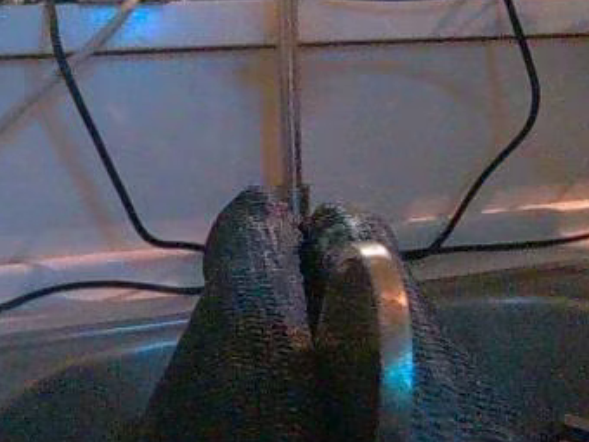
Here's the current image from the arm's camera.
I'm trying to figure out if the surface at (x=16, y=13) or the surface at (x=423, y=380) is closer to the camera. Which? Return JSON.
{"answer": "surface at (x=423, y=380)"}
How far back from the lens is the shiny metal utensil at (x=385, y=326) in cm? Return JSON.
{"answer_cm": 6.3}
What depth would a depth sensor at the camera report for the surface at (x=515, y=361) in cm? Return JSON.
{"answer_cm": 56.9}
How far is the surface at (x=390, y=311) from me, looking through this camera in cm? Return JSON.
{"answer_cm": 6.4}
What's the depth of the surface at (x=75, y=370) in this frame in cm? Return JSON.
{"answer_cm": 46.4}
